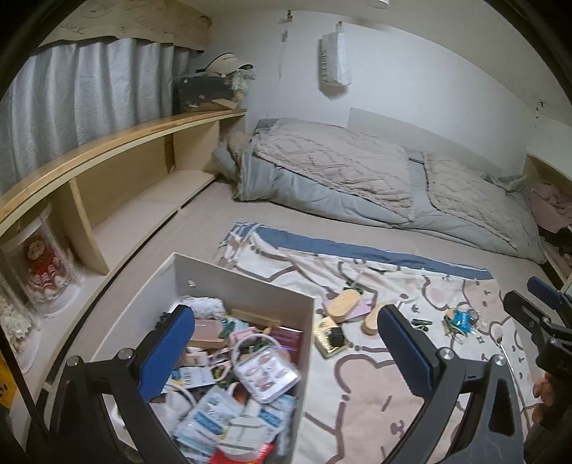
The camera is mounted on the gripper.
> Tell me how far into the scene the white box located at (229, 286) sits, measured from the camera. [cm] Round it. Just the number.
38
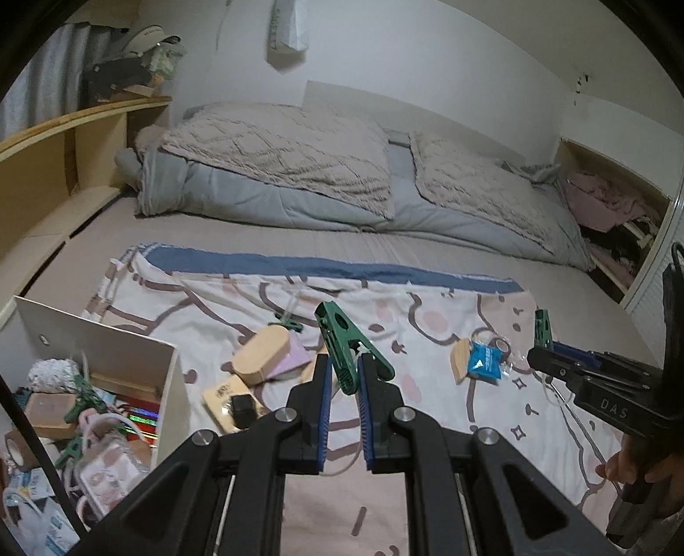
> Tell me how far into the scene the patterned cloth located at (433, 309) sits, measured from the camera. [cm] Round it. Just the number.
48
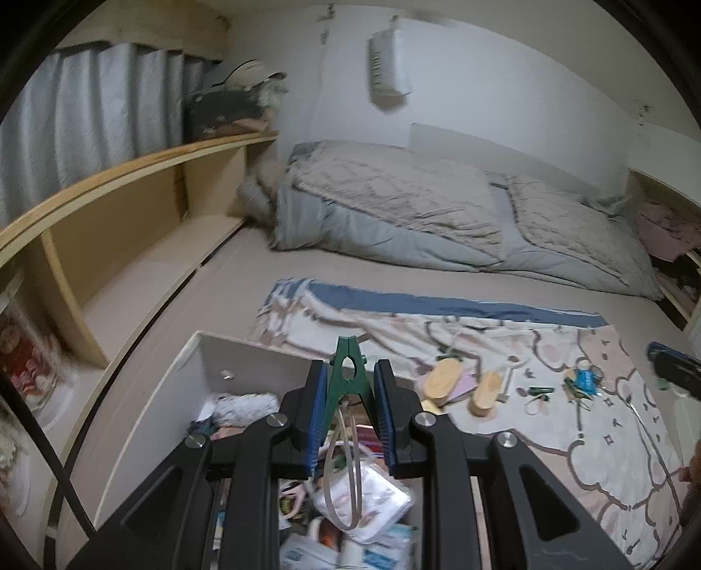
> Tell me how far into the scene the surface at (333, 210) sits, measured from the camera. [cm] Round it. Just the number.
72
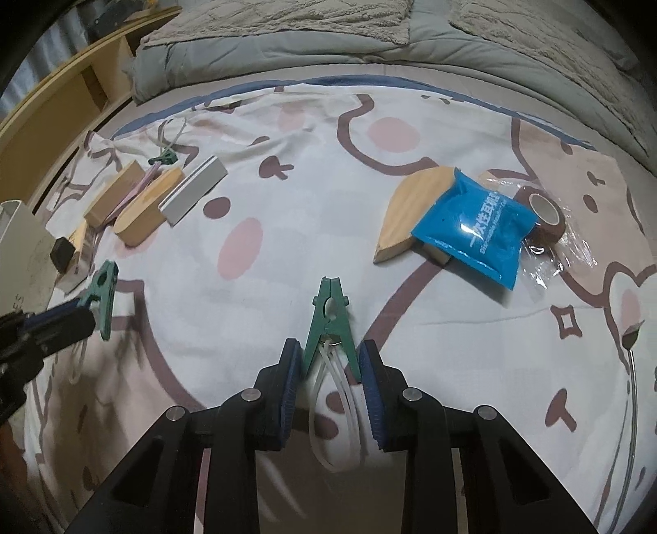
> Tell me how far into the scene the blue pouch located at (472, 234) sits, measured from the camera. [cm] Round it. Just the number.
12
